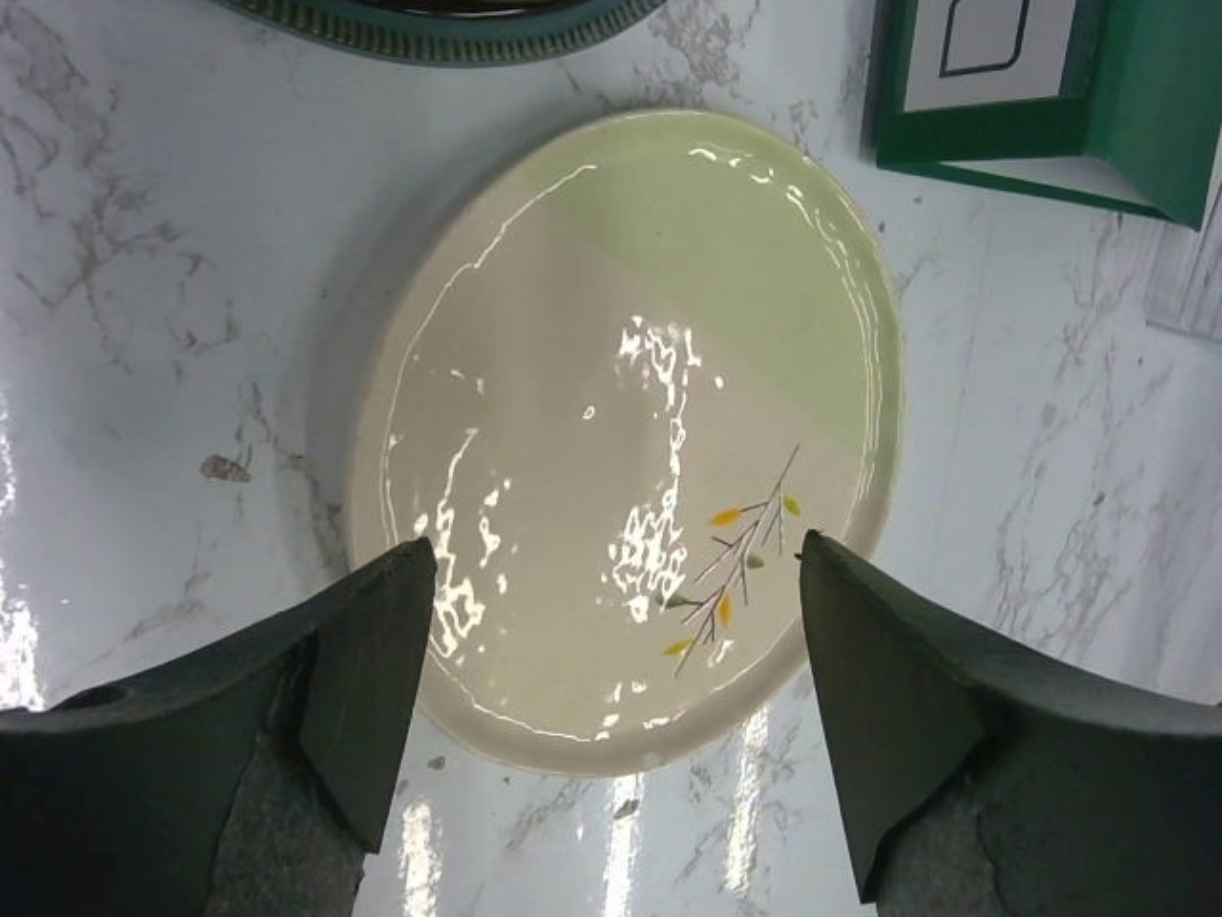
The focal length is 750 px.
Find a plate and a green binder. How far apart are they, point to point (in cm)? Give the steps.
Plate: at (634, 383), depth ≈ 23.4 cm
Green binder: at (1066, 100), depth ≈ 21.0 cm
Offset across the image ≈ 14.5 cm
Depth offset = 23.4 - 21.0 = 2.4 cm
Total distance = √(offset across the image² + depth offset²) = √(14.5² + 2.4²) = 14.7 cm
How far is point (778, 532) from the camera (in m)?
0.283
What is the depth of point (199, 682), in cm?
7.9
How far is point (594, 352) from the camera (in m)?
0.224
